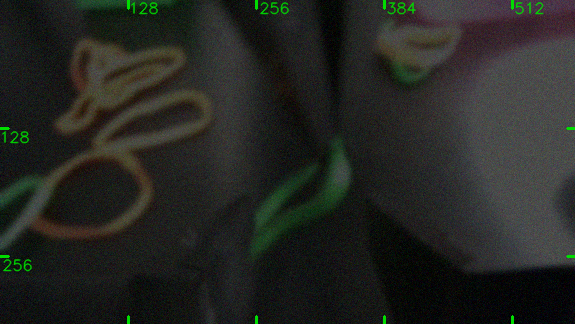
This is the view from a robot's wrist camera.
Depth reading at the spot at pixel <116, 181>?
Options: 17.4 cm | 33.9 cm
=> 17.4 cm
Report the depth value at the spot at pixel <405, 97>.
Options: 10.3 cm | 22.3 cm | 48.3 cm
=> 22.3 cm
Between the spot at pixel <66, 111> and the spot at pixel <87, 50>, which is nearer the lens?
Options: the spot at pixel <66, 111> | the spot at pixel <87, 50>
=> the spot at pixel <66, 111>
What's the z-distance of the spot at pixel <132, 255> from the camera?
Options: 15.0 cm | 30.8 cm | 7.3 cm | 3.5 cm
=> 15.0 cm
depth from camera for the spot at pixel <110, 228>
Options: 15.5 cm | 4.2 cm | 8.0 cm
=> 15.5 cm
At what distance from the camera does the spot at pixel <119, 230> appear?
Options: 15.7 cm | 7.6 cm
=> 15.7 cm
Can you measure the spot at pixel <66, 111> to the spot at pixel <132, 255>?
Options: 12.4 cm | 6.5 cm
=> 12.4 cm
